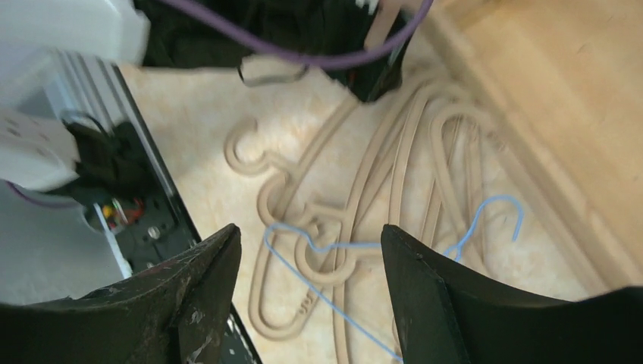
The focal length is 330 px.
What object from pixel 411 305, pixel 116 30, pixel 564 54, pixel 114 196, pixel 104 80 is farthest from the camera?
pixel 104 80

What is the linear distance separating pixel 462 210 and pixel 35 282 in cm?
65.4

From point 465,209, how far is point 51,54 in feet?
2.364

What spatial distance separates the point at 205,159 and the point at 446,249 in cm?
35.6

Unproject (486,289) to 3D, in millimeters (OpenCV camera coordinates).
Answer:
(38, 24, 76)

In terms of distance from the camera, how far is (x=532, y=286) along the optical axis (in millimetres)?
378

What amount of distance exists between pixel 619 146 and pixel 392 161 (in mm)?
254

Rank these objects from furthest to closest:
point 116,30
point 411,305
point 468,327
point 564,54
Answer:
point 564,54, point 116,30, point 411,305, point 468,327

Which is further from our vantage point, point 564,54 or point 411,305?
point 564,54

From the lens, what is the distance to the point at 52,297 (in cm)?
50.7

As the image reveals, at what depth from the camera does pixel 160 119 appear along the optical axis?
1.675ft

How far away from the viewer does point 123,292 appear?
0.241 feet

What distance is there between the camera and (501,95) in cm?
35.9

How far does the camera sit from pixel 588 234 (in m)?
0.336

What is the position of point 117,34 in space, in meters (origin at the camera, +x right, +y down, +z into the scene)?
(-0.131, -0.096, 0.207)

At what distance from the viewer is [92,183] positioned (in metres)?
0.382

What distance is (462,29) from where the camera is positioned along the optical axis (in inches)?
16.56

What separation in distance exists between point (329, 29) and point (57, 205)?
0.529 metres

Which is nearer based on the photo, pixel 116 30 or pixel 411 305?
pixel 411 305

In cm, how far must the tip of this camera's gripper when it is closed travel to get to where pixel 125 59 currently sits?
18.6

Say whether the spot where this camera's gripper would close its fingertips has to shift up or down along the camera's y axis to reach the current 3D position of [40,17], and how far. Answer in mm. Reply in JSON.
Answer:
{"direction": "up", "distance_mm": 116}

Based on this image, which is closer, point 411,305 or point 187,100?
point 411,305

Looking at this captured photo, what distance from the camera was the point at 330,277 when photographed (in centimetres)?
42.5

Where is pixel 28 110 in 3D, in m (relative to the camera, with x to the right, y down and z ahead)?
(-0.512, -0.129, 0.565)

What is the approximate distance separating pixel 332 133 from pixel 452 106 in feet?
0.516

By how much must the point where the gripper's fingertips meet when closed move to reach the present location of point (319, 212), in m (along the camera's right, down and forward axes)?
(0.001, 0.017, 0.287)

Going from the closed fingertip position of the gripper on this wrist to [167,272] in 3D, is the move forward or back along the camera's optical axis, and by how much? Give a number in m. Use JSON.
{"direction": "back", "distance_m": 0.061}
